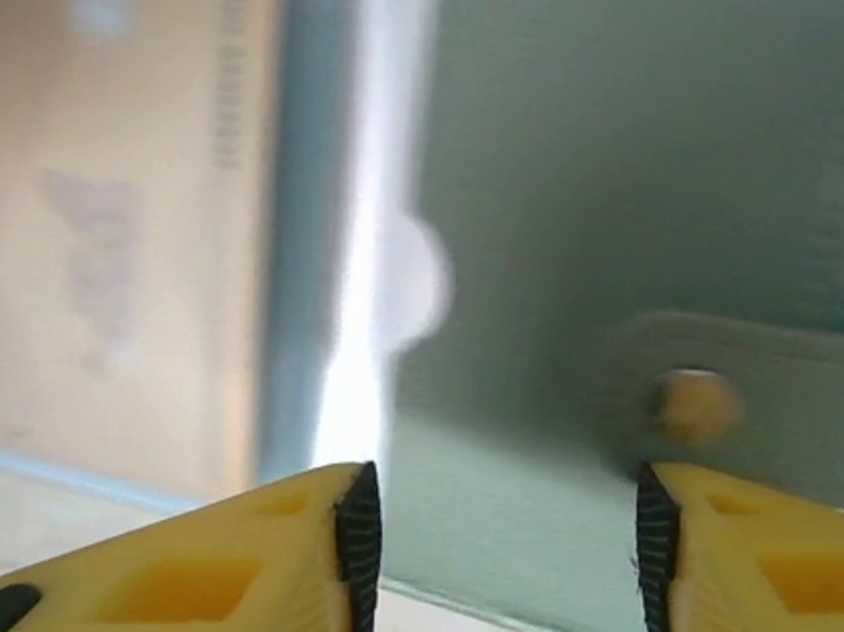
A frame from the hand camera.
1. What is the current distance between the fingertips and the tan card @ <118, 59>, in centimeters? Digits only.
8.5
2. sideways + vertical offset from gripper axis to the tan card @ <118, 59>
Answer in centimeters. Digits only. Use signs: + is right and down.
-5.8, -4.0
